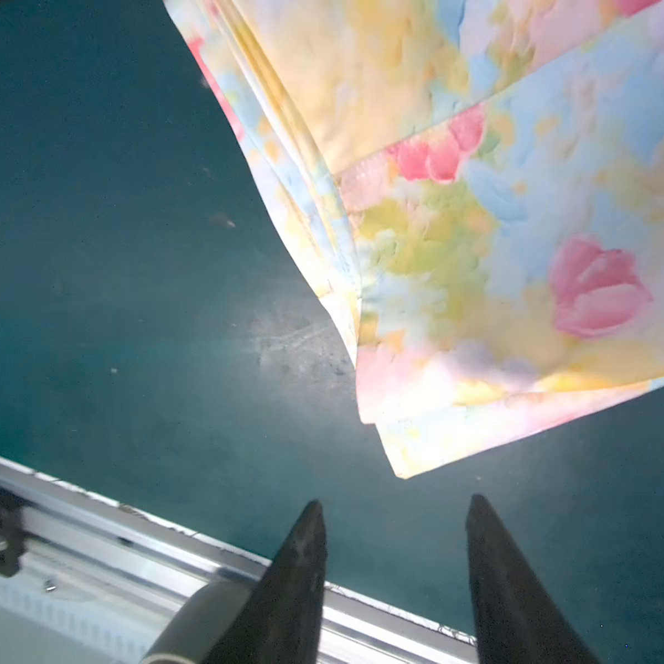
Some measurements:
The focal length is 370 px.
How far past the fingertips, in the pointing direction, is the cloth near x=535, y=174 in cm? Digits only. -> 8.1
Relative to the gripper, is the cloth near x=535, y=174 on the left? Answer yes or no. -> No.
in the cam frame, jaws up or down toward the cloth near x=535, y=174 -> up
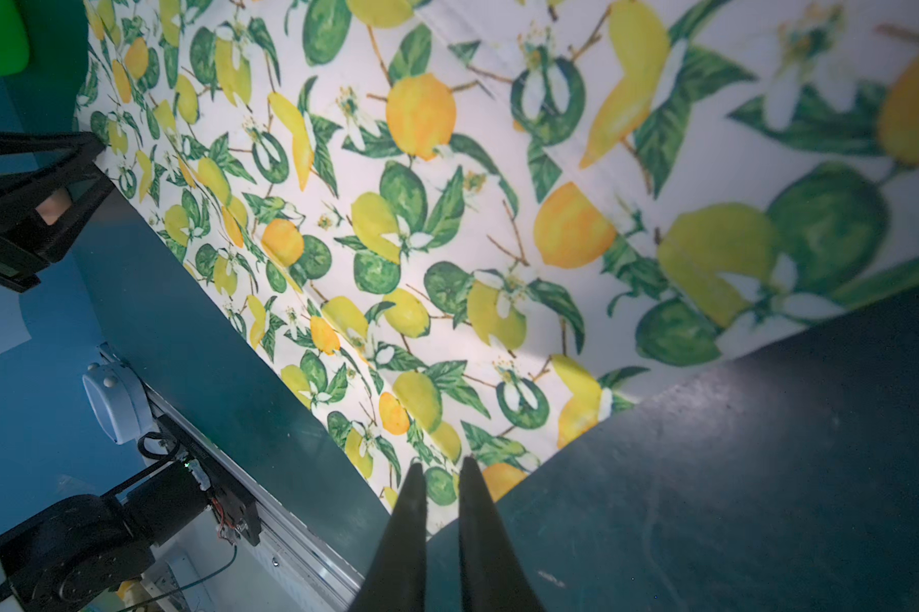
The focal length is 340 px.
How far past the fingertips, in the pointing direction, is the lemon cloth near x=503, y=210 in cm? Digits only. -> 4.5
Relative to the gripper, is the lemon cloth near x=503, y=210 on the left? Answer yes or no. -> No.
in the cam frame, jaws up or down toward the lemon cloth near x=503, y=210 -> up
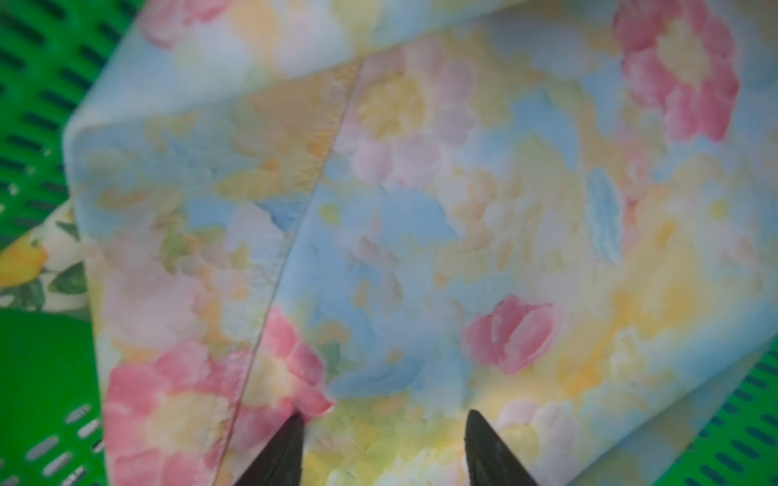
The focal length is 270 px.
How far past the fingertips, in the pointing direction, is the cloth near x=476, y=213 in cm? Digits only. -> 1.3
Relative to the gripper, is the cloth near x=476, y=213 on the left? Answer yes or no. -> No.
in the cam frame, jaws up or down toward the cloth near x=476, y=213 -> up
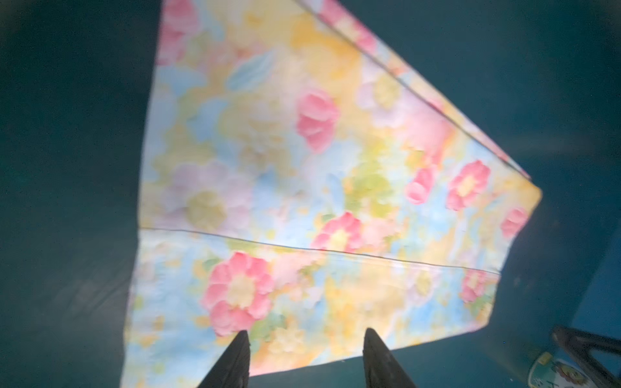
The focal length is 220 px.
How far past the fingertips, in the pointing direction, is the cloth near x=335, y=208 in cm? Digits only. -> 8.7
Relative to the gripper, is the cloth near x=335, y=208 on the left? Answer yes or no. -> No.
